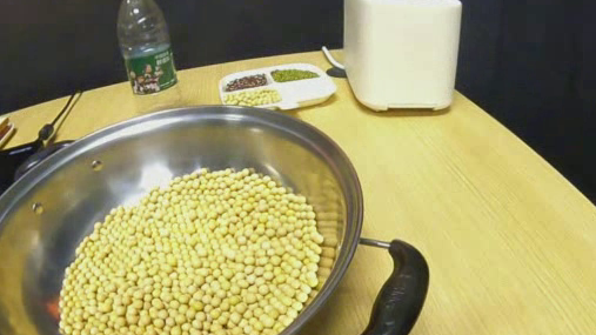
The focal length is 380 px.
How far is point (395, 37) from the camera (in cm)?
37.9
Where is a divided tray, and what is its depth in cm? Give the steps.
Position in the image: (275, 84)
Opposite edges: (220, 94), (333, 82)
Span in pixels = sqrt((333 - 220)^2 + (94 - 82)^2) = 114 px
Real span ≈ 15.9 cm
Depth = focal length * real span / span in pixels = 380 * 15.9 / 114 = 53.0 cm
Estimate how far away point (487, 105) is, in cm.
84.9
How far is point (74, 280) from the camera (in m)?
0.241
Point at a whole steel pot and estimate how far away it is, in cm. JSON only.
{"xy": [113, 220], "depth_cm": 29.3}
